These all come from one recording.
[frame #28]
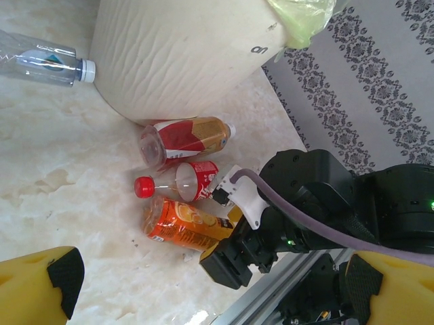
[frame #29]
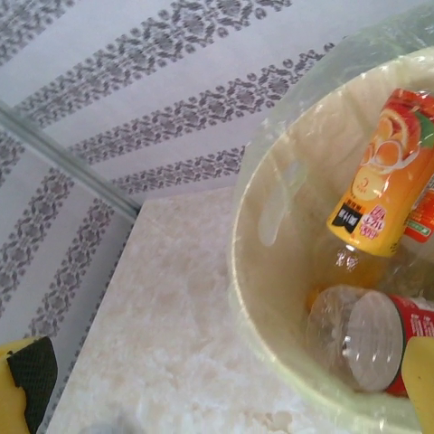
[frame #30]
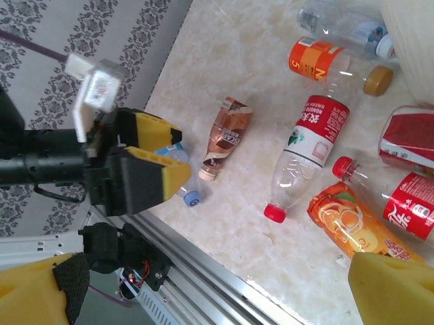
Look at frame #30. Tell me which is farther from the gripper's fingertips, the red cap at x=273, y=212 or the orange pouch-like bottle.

the red cap

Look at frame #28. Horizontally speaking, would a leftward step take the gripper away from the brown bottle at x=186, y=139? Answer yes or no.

no

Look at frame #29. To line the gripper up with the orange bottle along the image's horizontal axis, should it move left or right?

right

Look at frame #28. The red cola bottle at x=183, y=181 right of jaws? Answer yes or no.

no

